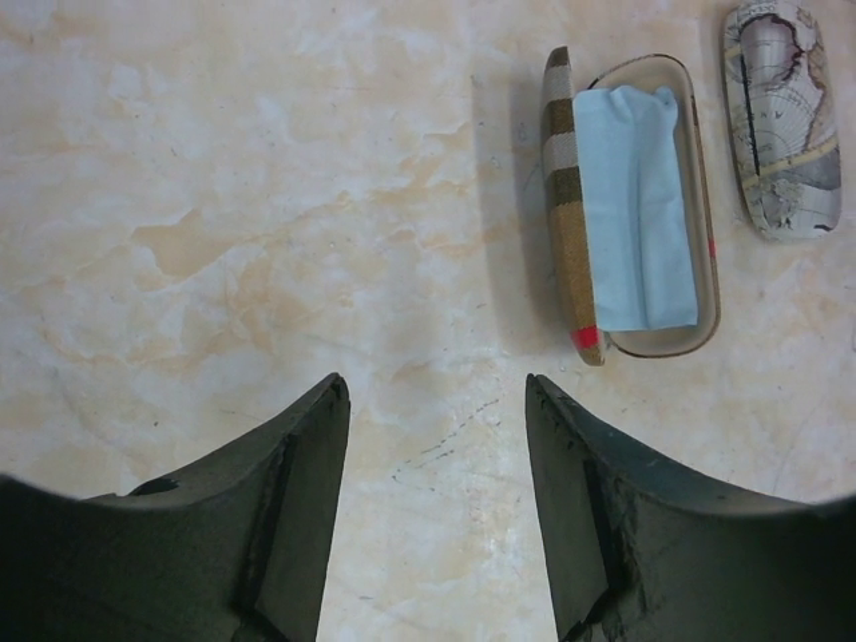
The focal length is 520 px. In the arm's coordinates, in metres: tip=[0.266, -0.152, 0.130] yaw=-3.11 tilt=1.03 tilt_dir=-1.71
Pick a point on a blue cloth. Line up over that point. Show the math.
Blue cloth: at (625, 123)
Spot straight below the gripper: (376, 391)
Gap right in the picture ≈ 0.128 m
Gap up in the picture ≈ 0.143 m
Picture right, in the arm's axes = (cos(yaw), sin(yaw)) = (cos(-3.11), sin(-3.11)) = (-1.000, -0.032)
Picture up, in the arm's axes = (-sin(yaw), cos(yaw)) = (0.032, -1.000)
Move = gap right × picture right + gap up × picture up = 0.128 × (-1.000, -0.032) + 0.143 × (0.032, -1.000) = (-0.123, -0.147) m
New position = tip + move = (0.266, -0.152) + (-0.123, -0.147) = (0.143, -0.299) m
Length of the move = √((-0.123)² + (-0.147)²) = 0.192 m
Lined up already (within 0.02 m)? 0.192 ≥ 0.02, so no
